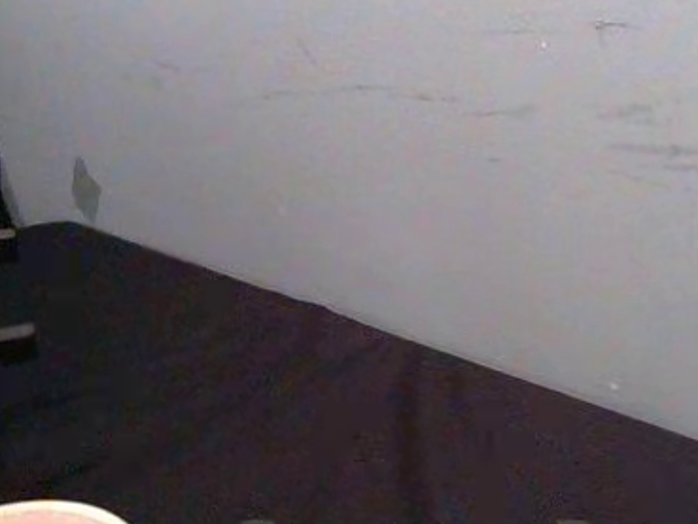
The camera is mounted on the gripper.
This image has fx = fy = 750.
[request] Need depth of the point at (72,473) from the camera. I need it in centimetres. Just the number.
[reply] 44.1
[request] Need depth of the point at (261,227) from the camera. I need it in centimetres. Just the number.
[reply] 63.8
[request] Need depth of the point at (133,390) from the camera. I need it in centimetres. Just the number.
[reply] 52.0
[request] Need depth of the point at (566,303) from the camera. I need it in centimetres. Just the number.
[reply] 44.6
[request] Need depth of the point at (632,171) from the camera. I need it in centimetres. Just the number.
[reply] 38.6
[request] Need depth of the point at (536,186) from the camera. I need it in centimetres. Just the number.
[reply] 43.1
